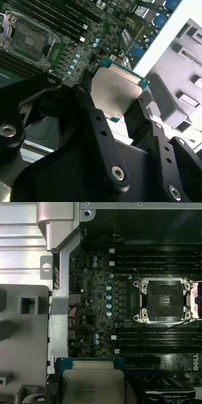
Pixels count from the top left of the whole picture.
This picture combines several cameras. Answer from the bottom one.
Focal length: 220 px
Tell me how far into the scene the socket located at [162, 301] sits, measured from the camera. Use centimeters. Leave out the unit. 35.9
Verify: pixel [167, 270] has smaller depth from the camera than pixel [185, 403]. Nope.
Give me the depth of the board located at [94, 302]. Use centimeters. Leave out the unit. 35.2
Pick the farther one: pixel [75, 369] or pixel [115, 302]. pixel [115, 302]
